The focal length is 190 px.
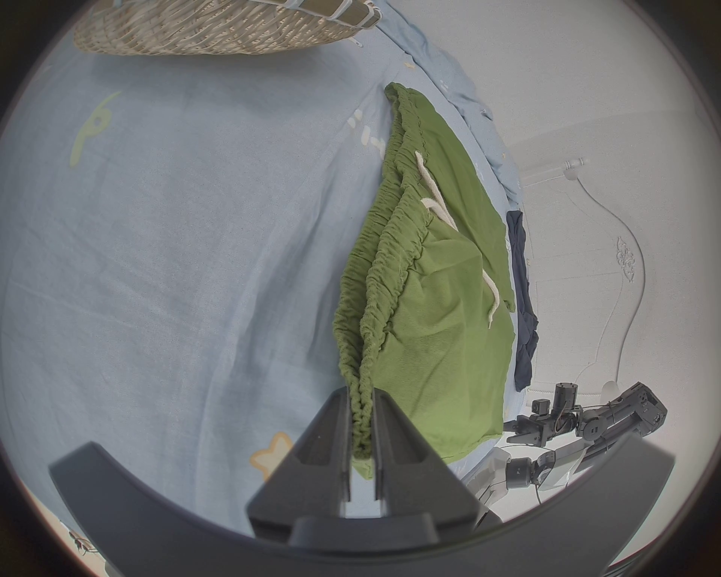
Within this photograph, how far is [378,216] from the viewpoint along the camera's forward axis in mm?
125

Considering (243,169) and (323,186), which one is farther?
(323,186)

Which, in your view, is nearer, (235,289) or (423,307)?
(235,289)

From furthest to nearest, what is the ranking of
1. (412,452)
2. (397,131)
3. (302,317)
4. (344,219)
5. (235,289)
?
(397,131) > (344,219) > (302,317) > (235,289) > (412,452)

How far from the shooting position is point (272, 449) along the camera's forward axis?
0.080 metres

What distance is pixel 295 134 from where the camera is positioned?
10.3 cm

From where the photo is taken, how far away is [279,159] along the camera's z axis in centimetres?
9.7

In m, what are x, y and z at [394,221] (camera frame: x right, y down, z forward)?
(0.021, -0.042, 0.116)

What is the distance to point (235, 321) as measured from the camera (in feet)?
0.258

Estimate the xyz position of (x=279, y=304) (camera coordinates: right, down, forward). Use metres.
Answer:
(-0.041, 0.008, 0.093)

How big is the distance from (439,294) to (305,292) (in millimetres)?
87

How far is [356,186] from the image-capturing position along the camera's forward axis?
13.3cm

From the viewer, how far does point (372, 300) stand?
0.099m

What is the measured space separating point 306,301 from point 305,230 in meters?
0.040

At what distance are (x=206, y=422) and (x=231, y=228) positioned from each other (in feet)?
0.301

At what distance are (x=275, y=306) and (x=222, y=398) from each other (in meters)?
0.051

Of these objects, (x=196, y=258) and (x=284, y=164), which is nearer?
(x=196, y=258)

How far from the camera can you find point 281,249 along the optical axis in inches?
3.77

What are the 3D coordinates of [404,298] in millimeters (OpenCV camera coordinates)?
(26, 6, 113)

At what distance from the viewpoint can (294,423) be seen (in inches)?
3.54

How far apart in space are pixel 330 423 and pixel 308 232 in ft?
0.310

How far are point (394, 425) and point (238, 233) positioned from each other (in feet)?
0.351

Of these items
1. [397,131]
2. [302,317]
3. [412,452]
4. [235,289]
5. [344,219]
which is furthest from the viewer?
[397,131]
